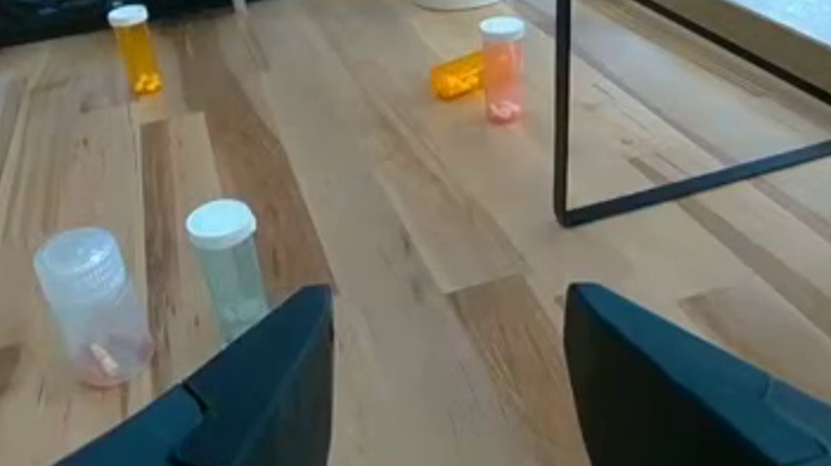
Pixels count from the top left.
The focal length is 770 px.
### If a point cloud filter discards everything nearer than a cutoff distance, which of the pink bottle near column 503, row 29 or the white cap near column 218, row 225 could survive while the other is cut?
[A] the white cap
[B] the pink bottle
B

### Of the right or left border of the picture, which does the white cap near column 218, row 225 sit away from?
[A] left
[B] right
B

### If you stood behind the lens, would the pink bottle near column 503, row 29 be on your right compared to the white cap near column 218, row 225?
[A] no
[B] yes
B

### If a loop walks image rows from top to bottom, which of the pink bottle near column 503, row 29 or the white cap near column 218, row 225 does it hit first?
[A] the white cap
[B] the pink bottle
B

